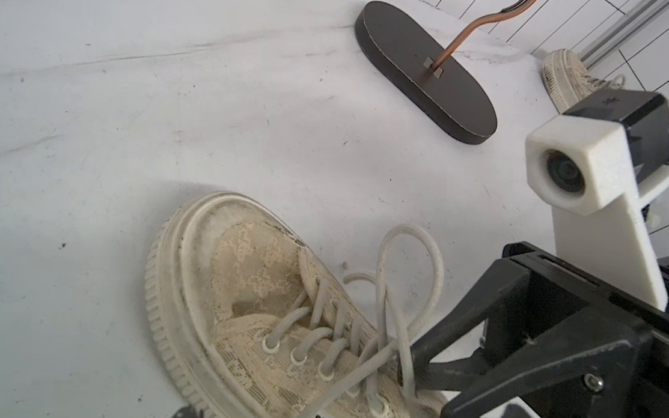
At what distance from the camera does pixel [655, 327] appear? about 0.163 m
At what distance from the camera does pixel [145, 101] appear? about 0.285 m
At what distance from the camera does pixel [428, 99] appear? about 0.459 m
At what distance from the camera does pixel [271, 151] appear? about 0.326 m
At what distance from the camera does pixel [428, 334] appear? about 0.184 m
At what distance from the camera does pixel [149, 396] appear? about 0.213 m
